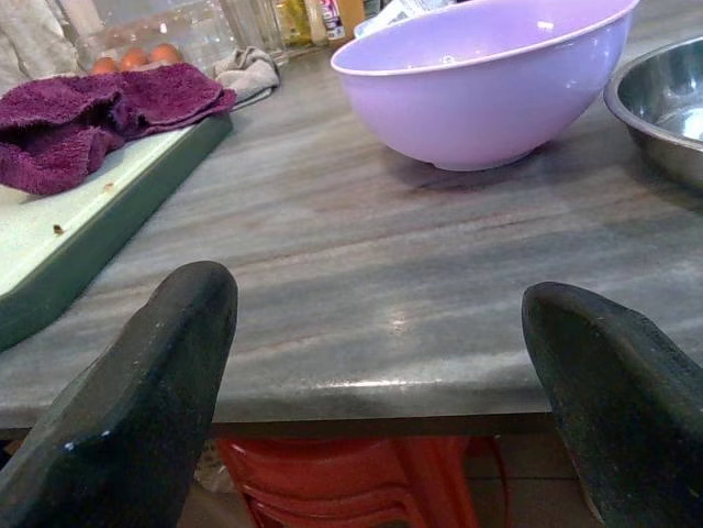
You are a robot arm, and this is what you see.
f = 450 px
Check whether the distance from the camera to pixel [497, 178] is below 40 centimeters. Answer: Yes.
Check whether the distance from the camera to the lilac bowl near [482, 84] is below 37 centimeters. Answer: Yes.
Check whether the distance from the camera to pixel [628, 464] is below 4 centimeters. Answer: No.
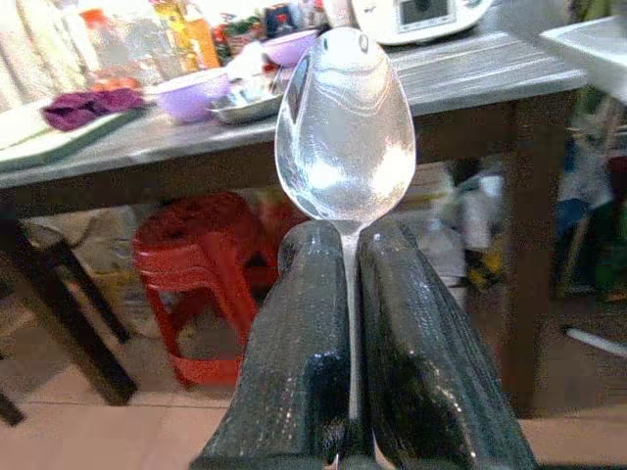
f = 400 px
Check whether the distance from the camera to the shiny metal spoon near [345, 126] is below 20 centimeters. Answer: Yes.
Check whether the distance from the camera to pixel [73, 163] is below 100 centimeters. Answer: Yes.
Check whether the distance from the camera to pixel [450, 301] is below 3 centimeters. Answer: No.
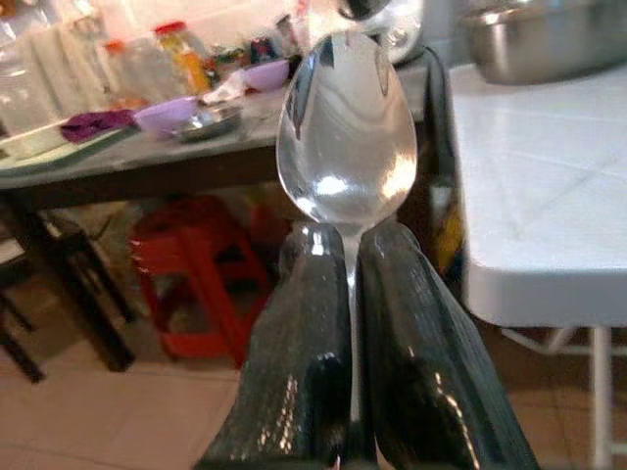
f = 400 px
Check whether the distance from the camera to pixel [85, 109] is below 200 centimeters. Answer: Yes.
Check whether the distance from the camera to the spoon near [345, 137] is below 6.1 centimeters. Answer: No.
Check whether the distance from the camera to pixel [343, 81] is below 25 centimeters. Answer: Yes.
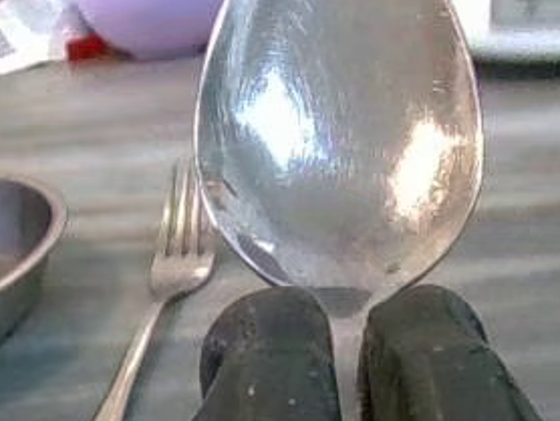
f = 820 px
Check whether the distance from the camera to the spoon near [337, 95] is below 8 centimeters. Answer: No.
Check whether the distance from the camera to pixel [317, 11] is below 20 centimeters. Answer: Yes.
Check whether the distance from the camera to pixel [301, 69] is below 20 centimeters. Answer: Yes.
